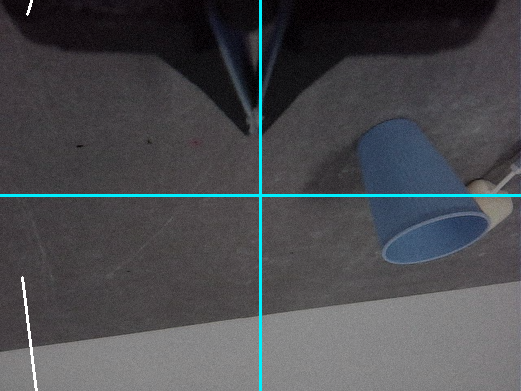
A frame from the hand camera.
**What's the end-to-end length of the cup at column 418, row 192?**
0.12 m

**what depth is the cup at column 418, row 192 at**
0.25 m

